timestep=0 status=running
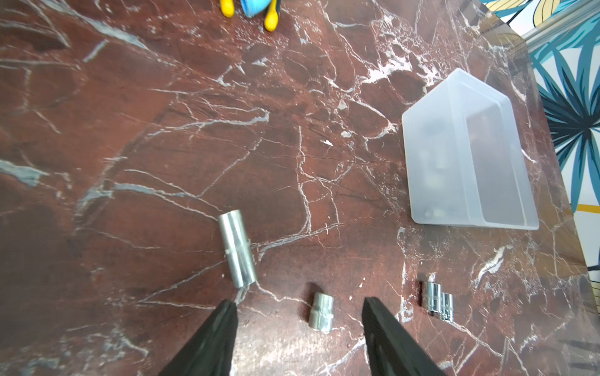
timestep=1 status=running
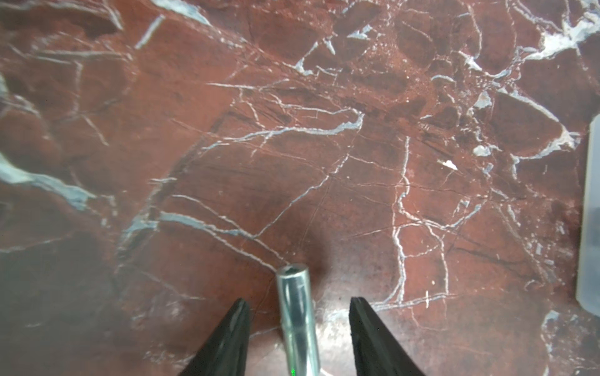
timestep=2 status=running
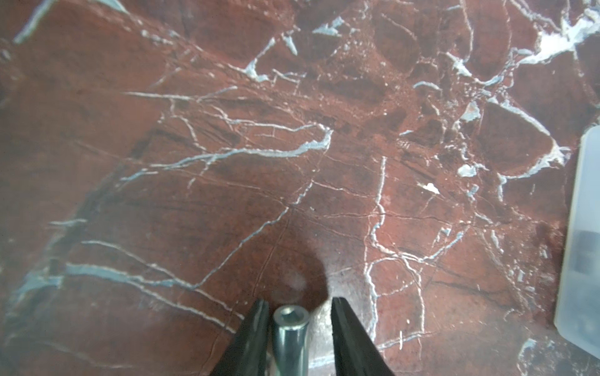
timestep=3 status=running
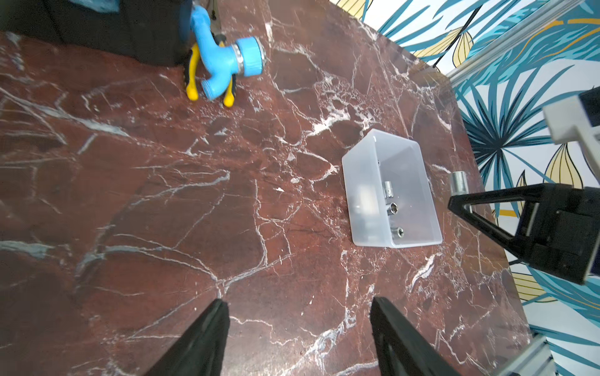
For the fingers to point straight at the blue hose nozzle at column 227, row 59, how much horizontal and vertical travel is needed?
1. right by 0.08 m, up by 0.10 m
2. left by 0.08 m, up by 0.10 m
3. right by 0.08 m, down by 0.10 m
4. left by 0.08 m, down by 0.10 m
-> 2
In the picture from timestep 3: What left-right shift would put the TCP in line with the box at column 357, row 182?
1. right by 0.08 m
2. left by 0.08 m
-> 1
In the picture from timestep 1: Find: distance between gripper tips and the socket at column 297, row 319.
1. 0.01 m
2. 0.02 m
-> 1
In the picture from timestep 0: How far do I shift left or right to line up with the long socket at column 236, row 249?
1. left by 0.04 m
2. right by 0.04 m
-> 1
